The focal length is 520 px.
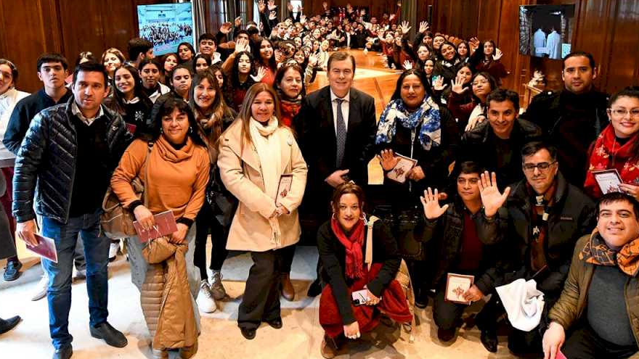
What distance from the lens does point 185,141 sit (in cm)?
319

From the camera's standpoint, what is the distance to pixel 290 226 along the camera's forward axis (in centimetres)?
355

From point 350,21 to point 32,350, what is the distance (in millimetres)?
29459

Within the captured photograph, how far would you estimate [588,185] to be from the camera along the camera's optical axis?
3.18 meters

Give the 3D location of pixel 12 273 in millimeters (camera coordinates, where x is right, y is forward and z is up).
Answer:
(-2398, 4141, -738)

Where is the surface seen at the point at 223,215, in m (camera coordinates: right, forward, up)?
(-0.66, 3.59, -0.24)

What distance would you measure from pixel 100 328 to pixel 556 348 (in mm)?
2685

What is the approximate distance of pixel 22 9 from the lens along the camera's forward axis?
5428 mm

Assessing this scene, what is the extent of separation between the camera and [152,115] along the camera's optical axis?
322cm

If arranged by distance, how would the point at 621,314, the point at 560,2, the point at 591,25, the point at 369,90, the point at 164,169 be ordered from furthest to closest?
the point at 369,90, the point at 560,2, the point at 591,25, the point at 164,169, the point at 621,314

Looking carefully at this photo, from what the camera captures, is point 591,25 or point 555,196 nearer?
point 555,196

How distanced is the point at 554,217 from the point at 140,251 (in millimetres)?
2454

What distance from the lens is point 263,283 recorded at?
11.5 ft

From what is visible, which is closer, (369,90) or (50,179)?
(50,179)

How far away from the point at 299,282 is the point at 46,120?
2.18 metres

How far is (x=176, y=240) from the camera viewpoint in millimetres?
3150

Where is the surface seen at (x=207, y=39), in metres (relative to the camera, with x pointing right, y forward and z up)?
(-1.37, 6.41, 1.71)

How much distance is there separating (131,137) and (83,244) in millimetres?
704

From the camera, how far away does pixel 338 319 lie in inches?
125

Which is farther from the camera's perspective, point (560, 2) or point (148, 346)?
point (560, 2)

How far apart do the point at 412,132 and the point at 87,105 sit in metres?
2.04

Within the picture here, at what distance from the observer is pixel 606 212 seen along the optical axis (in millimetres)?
2548

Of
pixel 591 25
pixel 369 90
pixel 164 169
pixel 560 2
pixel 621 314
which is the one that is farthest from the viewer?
pixel 369 90
